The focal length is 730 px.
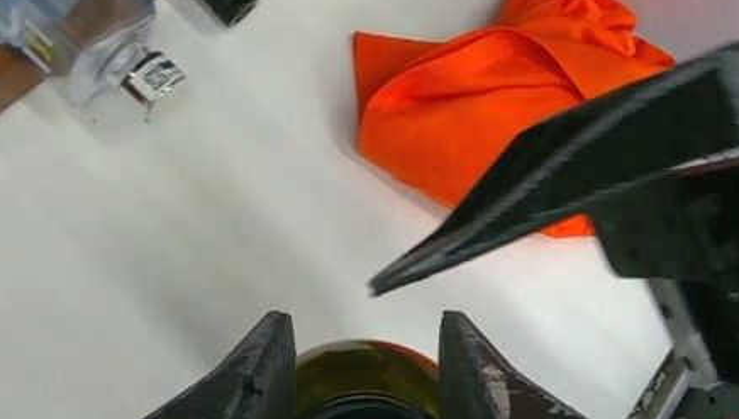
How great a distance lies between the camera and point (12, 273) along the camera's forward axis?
1.333 feet

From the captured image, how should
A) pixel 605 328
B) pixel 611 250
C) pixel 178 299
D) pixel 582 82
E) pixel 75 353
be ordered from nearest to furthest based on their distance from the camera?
pixel 611 250 → pixel 75 353 → pixel 178 299 → pixel 582 82 → pixel 605 328

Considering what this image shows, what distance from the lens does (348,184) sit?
1.635 feet

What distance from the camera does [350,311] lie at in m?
0.47

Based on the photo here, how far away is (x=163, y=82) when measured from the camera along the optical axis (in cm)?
39.1

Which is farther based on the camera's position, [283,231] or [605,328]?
[605,328]

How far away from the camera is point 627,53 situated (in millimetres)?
543

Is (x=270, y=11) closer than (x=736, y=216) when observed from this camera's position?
No

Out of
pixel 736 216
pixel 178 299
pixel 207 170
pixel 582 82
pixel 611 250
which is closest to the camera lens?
pixel 736 216

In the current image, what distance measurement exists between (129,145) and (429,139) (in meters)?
0.19

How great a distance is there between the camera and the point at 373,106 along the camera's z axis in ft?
1.58

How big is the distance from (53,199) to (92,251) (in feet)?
0.12

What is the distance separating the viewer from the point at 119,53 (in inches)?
15.48

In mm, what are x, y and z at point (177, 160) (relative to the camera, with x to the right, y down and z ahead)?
(-120, -30, 461)

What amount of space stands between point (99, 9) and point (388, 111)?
186 mm

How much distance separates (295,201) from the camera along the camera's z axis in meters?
0.48

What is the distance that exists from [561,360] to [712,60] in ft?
1.27

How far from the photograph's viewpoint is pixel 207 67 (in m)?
0.49

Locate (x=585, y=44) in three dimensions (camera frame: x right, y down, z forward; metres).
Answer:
(0.149, -0.113, 0.508)

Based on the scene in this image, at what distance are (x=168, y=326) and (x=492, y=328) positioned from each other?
217 mm

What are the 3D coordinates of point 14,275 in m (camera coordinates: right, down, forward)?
(-0.197, 0.037, 0.406)

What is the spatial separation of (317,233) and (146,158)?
0.12 meters

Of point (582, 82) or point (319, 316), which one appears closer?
point (319, 316)
